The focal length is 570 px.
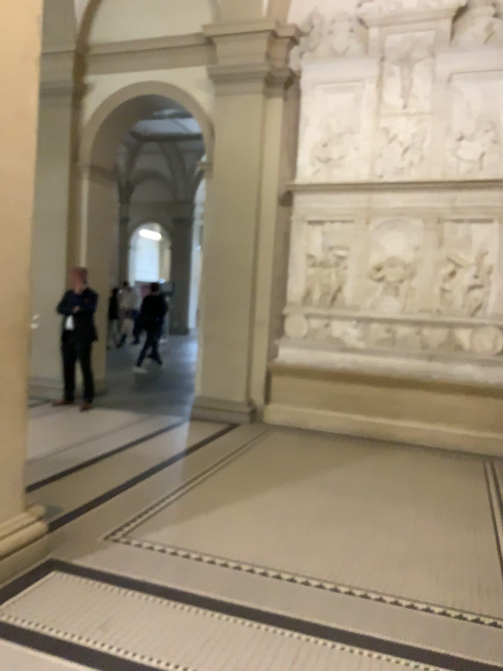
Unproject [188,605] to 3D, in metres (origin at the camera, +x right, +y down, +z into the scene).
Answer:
(-0.32, 1.34, 2.80)

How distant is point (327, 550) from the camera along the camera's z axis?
3.48 metres

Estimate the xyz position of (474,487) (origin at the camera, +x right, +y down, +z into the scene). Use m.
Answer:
(1.89, 1.31, 4.83)

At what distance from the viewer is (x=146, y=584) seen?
294cm

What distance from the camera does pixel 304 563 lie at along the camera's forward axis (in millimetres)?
3295

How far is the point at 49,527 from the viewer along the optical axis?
3.47 m

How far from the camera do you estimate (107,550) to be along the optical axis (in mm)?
3322

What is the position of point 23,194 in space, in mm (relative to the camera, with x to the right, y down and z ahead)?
(-1196, -729, 2959)

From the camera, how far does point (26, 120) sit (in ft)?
9.62

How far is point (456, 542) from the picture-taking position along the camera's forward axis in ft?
12.2

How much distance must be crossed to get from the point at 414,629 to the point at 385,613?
161 mm

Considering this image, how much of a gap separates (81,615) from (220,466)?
2386 mm

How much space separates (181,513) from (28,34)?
305 cm

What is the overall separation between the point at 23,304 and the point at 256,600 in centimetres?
200

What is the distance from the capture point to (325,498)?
172 inches

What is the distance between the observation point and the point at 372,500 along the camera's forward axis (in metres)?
4.36
